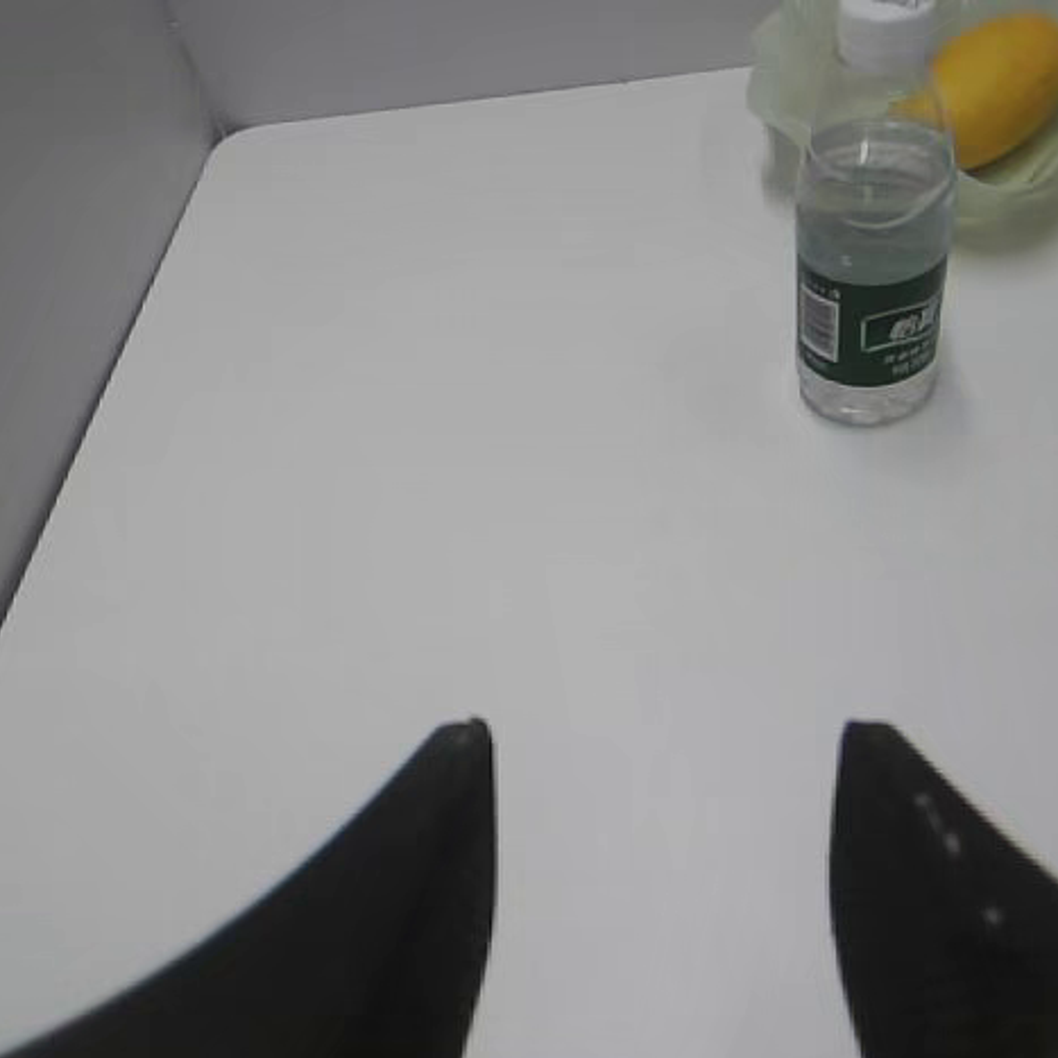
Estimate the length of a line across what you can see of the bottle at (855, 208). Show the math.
Physical size ≈ 5.6 cm
Edge pixels: (796, 203), (949, 217)
Apparent size = √((949 - 796)² + (217 - 203)²) = 154 px
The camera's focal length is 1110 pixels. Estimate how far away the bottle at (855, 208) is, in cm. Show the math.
Depth = focal length × physical size / apparent size = 1110 × 5.6 / 154 = 40.4 cm
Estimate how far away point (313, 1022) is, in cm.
6.7
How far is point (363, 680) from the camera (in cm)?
41.7
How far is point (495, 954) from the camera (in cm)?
34.5
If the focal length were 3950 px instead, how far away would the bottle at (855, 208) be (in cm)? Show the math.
Depth = focal length × physical size / apparent size = 3950 × 5.6 / 154 = 143.6 cm
